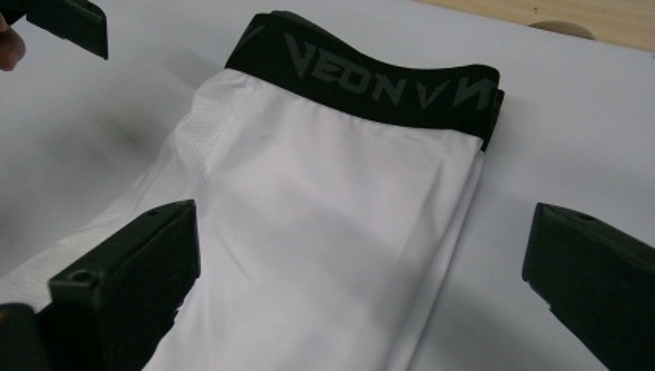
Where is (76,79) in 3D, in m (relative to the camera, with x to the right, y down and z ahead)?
(-0.237, -0.100, 0.315)

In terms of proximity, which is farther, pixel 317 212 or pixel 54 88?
pixel 54 88

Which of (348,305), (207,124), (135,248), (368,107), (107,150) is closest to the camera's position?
(135,248)

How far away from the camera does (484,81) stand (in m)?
0.154

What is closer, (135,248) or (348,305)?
(135,248)

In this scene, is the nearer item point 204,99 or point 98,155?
point 204,99

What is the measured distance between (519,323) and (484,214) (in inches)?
1.86

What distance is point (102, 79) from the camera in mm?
302

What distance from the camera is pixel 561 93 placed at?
0.570 ft

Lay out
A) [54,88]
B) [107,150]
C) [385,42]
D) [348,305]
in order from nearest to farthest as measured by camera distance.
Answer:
[348,305] < [385,42] < [107,150] < [54,88]

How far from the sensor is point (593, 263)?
2.73 inches

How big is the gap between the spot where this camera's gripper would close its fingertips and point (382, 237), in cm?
5.4

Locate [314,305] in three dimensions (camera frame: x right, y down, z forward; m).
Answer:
(-0.006, 0.055, 0.154)

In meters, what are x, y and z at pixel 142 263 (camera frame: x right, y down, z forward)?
(-0.035, 0.015, 0.063)

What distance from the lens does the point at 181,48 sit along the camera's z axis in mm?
290

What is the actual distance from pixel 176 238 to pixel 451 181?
0.121 meters

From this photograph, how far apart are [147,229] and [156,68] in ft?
0.865

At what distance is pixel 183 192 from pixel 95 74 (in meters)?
0.196

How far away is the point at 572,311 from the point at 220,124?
17.7 cm

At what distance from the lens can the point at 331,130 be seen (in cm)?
17.7

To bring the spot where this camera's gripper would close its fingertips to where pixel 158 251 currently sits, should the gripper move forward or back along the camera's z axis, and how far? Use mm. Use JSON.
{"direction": "back", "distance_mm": 45}

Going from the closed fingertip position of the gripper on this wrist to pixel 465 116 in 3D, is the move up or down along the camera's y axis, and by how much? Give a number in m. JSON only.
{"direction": "up", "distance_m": 0.038}

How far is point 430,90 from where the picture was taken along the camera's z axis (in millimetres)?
166

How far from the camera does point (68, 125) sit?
280 millimetres

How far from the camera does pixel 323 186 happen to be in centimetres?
18.2

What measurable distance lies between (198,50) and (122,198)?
5.52 inches

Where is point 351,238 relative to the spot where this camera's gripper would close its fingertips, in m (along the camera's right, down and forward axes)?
(0.003, 0.020, 0.052)
